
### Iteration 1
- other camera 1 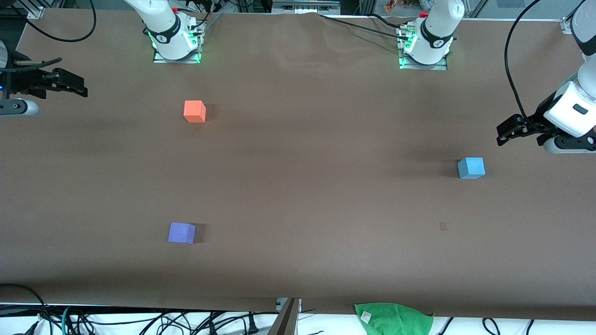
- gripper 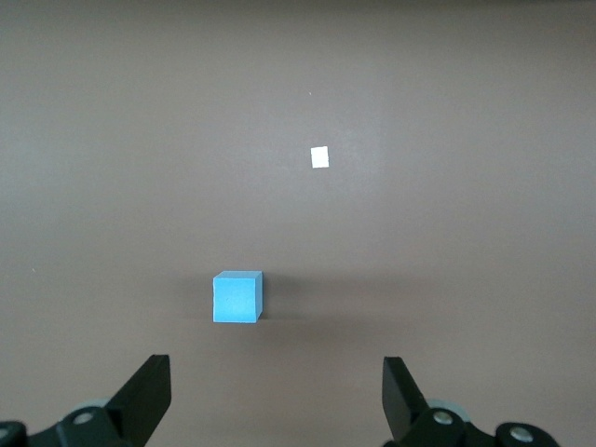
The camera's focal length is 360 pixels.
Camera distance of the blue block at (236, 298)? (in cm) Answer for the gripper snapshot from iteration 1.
About 48.6 cm


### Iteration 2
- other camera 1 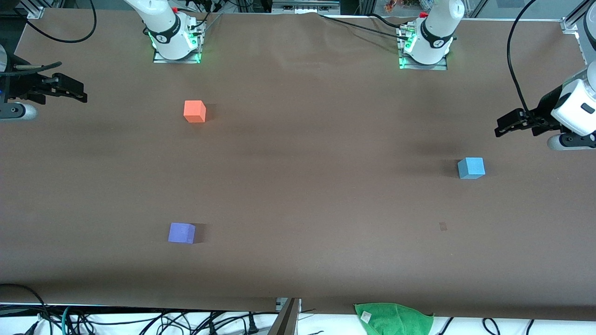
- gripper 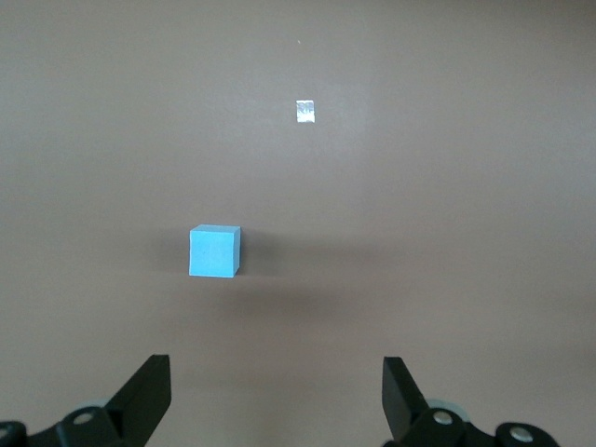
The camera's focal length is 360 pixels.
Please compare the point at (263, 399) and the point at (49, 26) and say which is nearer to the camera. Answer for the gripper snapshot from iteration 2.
The point at (49, 26)

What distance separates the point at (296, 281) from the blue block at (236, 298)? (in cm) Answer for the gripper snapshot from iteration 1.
About 10.0 cm

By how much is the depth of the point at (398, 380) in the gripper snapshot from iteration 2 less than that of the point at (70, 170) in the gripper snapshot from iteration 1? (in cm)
41.5 cm

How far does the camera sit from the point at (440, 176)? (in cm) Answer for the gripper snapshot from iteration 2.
About 53.0 cm

